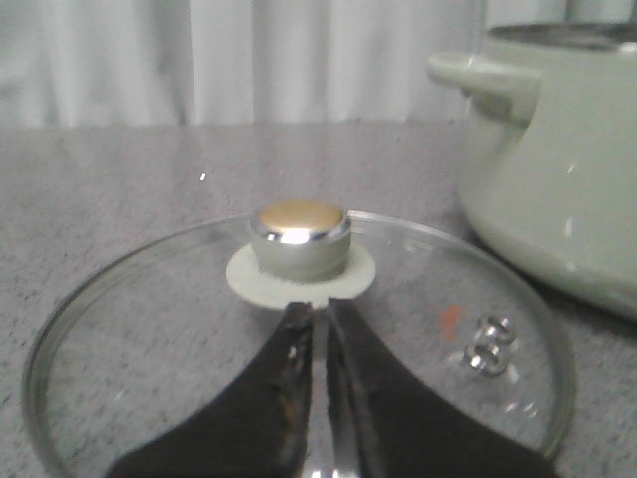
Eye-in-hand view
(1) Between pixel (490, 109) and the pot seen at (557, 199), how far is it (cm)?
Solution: 6.2
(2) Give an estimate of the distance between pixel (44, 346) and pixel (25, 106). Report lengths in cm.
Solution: 49.8
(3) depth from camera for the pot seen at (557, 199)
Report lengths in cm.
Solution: 24.1
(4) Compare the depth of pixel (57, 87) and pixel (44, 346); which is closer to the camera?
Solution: pixel (44, 346)
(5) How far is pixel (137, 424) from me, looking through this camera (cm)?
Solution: 19.7
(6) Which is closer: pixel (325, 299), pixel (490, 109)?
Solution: pixel (325, 299)
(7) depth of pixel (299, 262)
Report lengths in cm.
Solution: 22.8
